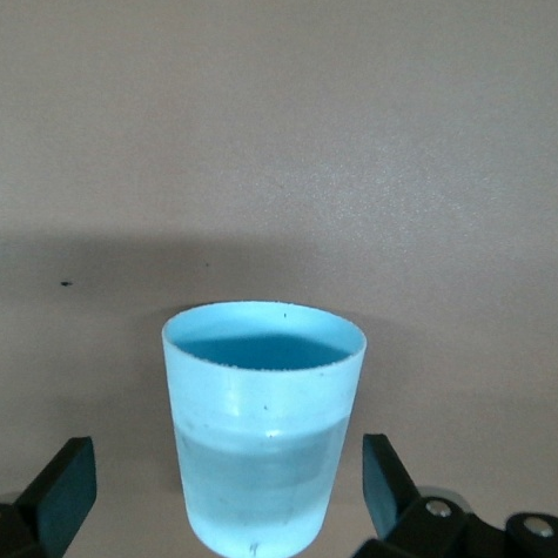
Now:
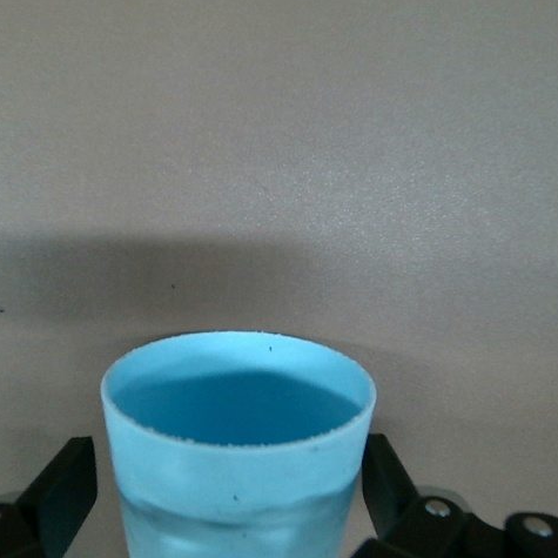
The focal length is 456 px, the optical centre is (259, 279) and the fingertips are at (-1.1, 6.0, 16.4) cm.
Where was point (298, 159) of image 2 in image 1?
[309, 163]
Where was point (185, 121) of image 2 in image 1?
[218, 131]
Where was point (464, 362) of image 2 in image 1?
[441, 328]
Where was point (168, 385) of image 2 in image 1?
[204, 343]
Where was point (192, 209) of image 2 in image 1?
[223, 203]
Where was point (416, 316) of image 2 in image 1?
[402, 290]
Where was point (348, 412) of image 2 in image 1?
[345, 355]
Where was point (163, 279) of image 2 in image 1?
[200, 259]
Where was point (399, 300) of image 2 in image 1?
[389, 277]
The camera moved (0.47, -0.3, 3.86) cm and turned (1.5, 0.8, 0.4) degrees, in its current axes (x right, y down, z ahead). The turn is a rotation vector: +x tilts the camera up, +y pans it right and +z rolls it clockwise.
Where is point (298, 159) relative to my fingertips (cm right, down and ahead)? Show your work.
Same point in image 1: (309, 163)
Lens distortion: small, but the parallax is too slight for a reliable depth
Depth by eye ≈ 15.0 cm
Right of the camera = (x - centre x) * depth / focal length = (298 - 259) * 15.0 / 456 = 1.3 cm
Down from the camera = (y - centre y) * depth / focal length = (159 - 279) * 15.0 / 456 = -3.9 cm
Offset = (right, down, depth) - fingertips = (1.3, -3.9, 15.0) - (-1.1, 6.0, 16.4) = (2.4, -9.9, -1.4) cm
Would closing now pinch that exact spot? no
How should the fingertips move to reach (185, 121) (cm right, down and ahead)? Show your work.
Same point in image 1: (218, 131)
Lens distortion: small
Corrected for the turn = (218, 131) rotated by (-1.5, -0.8, -0.4) degrees = (211, 144)
Shift in x = 211 - 185 = 26 px
Pixels from centre = 211 - 259 = -48 px
Depth = (focal length * move right - pixels from centre * move ahead) / shift = (456 * 0.47 - (-48) * 3.86) / 26 = (214.32 - (-185.28)) / 26 = 399.6 / 26 = 15.4 cm
Right of the camera = (x - centre x) * depth / focal length = (185 - 259) * 15.4 / 456 = -2.5 cm
Down from the camera = (y - centre y) * depth / focal length = (121 - 279) * 15.4 / 456 = -5.3 cm
Offset = (right, down, depth) - fingertips = (-2.5, -5.3, 15.4) - (-1.1, 6.0, 16.4) = (-1.4, -11.3, -1.0) cm
Would closing now pinch that exact spot? no
